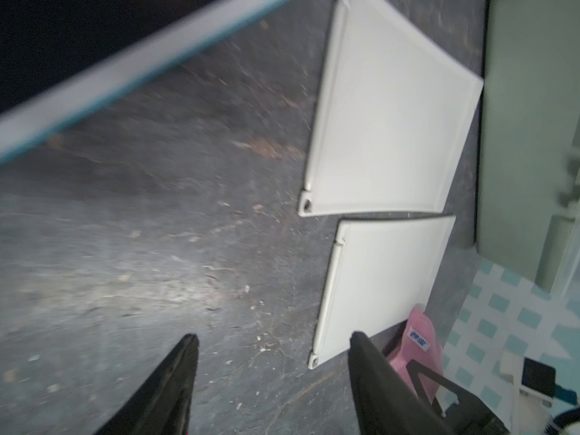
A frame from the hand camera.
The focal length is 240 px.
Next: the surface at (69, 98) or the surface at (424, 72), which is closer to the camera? the surface at (69, 98)
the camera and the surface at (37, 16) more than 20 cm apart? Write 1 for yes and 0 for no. 0
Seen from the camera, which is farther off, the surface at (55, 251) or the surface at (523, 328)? the surface at (523, 328)
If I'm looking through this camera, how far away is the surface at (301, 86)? 16.2 cm
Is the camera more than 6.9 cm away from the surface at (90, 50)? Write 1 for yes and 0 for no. 1
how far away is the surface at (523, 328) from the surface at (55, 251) 76.2 cm
